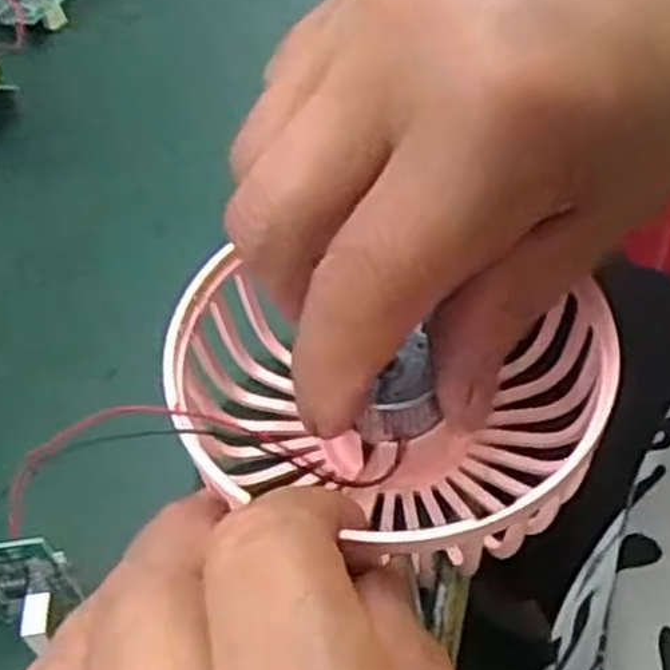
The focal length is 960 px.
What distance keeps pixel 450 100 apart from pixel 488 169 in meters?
0.013

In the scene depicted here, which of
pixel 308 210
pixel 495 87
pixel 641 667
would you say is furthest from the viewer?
pixel 641 667

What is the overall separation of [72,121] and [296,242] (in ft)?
0.493

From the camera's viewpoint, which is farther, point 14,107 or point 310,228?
point 14,107

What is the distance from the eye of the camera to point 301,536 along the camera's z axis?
142mm

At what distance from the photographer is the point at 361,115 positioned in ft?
0.552

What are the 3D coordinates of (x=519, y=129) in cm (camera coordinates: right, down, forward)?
(3.0, -3.3, 15.6)

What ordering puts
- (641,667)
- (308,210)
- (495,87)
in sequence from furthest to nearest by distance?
(641,667) → (308,210) → (495,87)

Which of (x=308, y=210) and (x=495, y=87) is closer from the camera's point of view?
(x=495, y=87)

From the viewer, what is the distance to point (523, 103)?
0.506ft

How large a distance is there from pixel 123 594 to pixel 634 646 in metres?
0.189

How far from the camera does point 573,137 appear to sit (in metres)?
0.158

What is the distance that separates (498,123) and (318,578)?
0.253ft

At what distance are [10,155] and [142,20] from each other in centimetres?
7.3

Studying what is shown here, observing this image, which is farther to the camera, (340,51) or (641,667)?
(641,667)

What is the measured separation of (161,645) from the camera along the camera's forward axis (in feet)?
0.470

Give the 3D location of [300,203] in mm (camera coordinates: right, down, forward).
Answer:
(-6, -23, 174)

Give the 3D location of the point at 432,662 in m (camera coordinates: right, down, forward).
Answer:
(0.016, 0.055, 0.158)

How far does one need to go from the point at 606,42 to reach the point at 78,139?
184 millimetres

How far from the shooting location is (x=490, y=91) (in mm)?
154

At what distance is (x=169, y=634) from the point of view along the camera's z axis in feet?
0.477

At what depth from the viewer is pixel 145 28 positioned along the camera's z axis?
0.326m

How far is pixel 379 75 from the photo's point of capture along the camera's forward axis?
0.168 m
